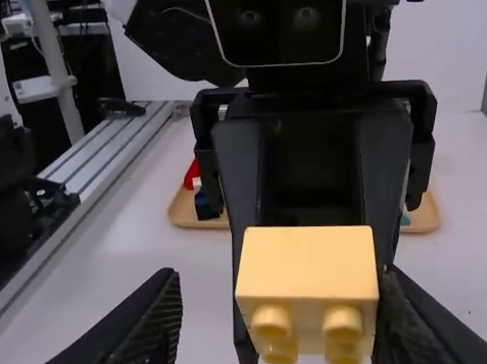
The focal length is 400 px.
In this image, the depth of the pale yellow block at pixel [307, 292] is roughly 8.6 cm.
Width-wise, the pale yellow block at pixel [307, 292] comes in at 3.1 cm.
